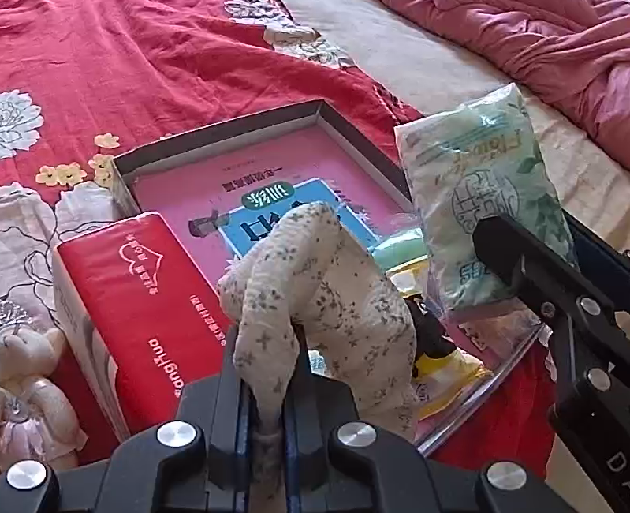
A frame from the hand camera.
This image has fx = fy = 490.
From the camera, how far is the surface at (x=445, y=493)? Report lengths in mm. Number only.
71
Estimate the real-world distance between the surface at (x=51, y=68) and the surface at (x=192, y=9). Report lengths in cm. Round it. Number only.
23
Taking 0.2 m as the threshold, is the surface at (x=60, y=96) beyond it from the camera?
yes
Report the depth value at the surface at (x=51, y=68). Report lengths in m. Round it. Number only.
0.44
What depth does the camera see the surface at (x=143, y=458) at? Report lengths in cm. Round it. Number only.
7
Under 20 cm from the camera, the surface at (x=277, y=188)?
no
